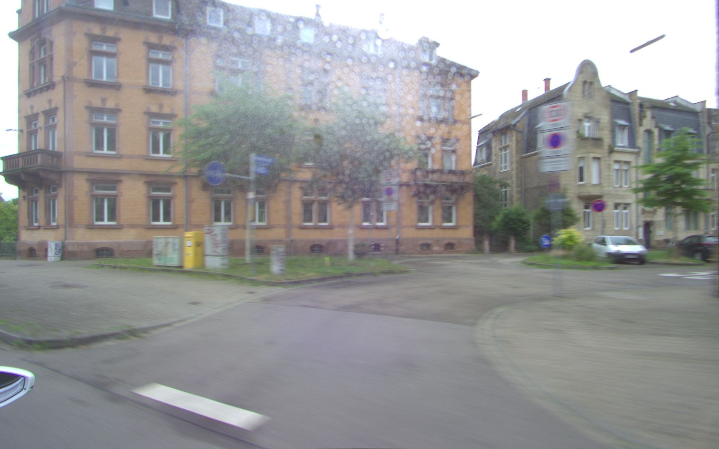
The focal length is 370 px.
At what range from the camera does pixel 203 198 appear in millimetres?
21279

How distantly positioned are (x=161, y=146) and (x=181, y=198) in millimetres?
3027

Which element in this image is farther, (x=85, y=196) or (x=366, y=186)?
(x=85, y=196)

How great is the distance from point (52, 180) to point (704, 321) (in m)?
26.9

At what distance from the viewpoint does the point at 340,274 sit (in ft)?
39.0

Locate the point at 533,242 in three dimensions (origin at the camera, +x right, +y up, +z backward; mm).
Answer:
(15171, -955, -32094)

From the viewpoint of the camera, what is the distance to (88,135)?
19622mm

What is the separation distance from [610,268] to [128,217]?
24.2 metres

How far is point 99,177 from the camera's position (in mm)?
19729

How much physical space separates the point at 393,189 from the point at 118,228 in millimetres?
15641

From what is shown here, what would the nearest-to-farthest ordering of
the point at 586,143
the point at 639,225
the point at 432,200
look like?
1. the point at 432,200
2. the point at 586,143
3. the point at 639,225

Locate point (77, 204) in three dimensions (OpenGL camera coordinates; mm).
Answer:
(-14910, 1360, -19430)

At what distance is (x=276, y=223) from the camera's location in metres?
22.6

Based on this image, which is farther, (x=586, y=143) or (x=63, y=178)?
(x=586, y=143)

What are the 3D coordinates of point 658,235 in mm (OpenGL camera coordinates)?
(27147, -316, -33431)

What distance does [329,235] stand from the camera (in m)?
23.8

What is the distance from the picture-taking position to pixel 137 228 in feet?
66.7

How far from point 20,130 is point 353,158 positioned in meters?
21.4

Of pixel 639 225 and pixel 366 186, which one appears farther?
pixel 639 225

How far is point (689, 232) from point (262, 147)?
40912mm

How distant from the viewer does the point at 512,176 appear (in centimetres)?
3515

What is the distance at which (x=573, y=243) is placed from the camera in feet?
61.7

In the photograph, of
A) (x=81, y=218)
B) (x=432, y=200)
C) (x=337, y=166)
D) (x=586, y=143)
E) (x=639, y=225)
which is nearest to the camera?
(x=337, y=166)
